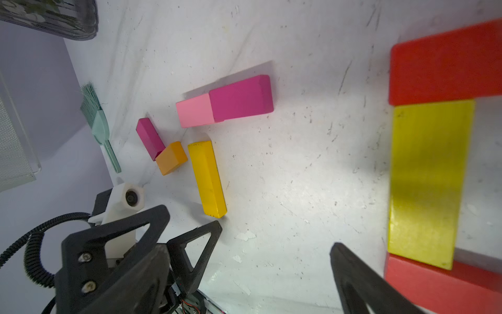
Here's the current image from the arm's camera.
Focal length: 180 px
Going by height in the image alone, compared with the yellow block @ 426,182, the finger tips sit lower.
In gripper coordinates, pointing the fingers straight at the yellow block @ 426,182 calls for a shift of 9.8 centimetres to the right and 3.2 centimetres up.
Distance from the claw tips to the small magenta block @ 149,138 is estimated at 24.2 centimetres.
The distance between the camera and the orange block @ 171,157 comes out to 24.8 centimetres.
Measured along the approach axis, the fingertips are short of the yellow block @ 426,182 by 1.8 centimetres.
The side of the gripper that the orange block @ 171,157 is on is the left.
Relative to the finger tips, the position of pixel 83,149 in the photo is higher.
